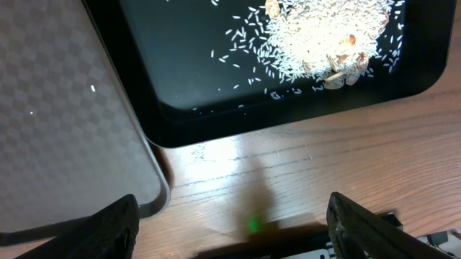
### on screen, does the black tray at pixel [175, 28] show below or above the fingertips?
above

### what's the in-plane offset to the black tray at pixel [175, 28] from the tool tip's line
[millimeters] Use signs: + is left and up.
[+51, +66]

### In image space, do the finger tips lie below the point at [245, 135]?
yes

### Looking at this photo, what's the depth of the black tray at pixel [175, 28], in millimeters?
218

